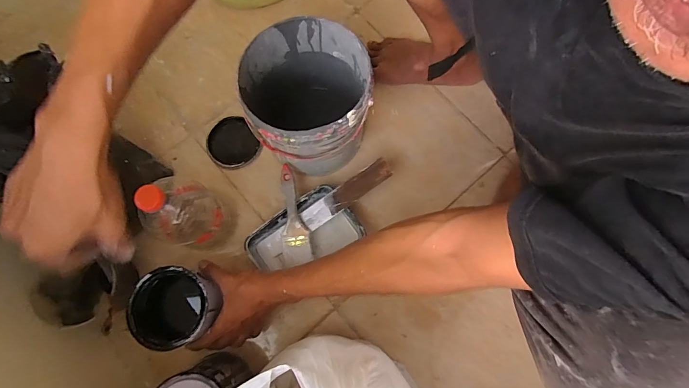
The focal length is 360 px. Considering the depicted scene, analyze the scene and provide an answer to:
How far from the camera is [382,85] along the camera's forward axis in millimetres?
661

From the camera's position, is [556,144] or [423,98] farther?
[423,98]

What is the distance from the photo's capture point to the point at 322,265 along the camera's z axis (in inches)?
16.89

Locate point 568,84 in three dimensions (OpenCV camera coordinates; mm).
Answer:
(168, -82, 270)

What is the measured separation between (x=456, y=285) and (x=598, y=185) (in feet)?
0.477

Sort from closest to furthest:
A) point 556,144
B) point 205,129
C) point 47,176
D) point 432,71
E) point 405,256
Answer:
point 47,176 → point 556,144 → point 405,256 → point 432,71 → point 205,129

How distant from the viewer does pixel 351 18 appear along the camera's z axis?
2.325 feet

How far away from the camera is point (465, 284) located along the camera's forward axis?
33.6cm

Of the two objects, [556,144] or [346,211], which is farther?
[346,211]

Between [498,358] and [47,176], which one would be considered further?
[498,358]

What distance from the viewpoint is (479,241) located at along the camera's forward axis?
1.023ft

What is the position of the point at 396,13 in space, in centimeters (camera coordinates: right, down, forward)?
(10.3, -35.6, 71.3)

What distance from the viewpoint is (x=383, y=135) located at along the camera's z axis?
2.142ft

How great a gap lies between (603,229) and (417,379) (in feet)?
1.392

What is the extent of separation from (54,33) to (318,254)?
69.3 centimetres

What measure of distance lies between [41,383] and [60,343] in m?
0.057

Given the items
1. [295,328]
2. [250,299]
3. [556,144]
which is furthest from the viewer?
[295,328]

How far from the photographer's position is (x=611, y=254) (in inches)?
8.66

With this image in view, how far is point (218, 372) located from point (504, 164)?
0.556 meters

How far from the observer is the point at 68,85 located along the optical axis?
26.0 centimetres

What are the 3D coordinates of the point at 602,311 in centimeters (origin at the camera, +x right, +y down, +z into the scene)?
(18.2, 8.3, 25.4)

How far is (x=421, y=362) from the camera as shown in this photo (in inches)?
22.43

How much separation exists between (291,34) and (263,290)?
1.219ft
